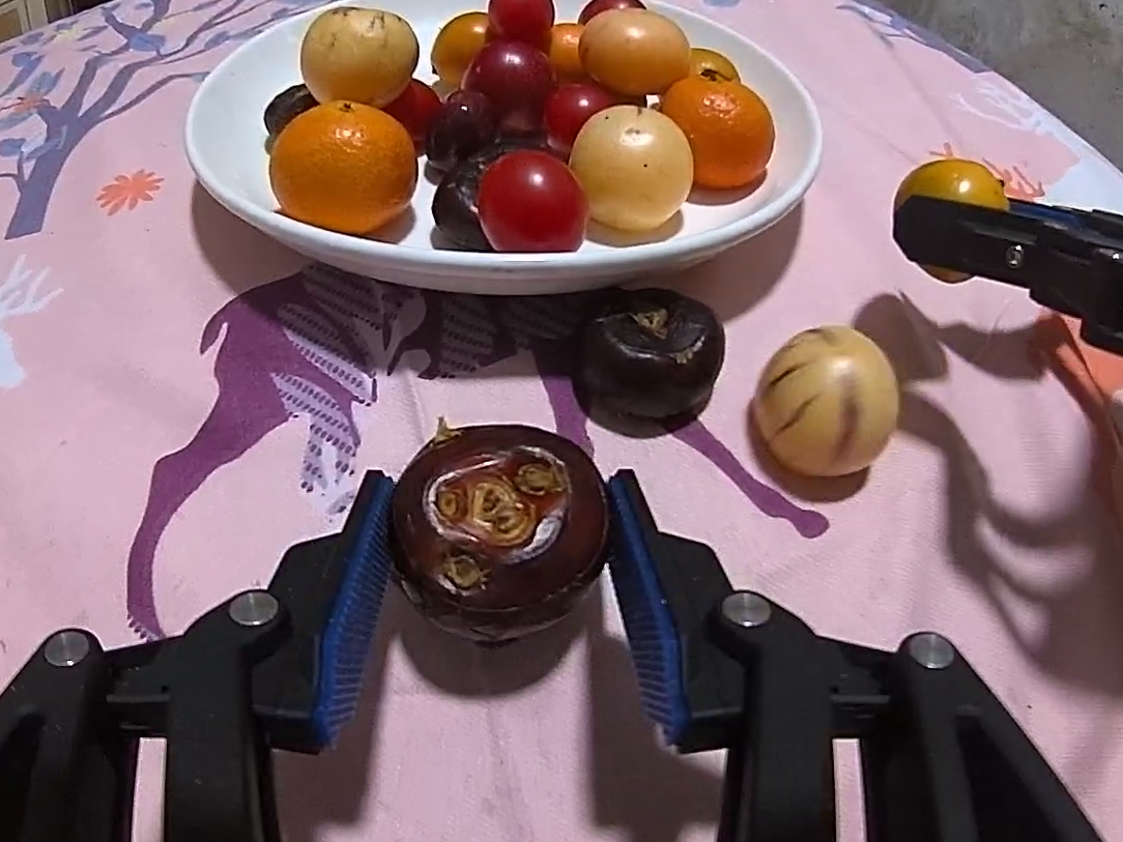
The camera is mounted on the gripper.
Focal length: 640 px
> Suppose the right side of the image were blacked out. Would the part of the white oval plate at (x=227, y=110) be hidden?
No.
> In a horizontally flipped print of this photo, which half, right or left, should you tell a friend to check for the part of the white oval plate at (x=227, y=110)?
Right.
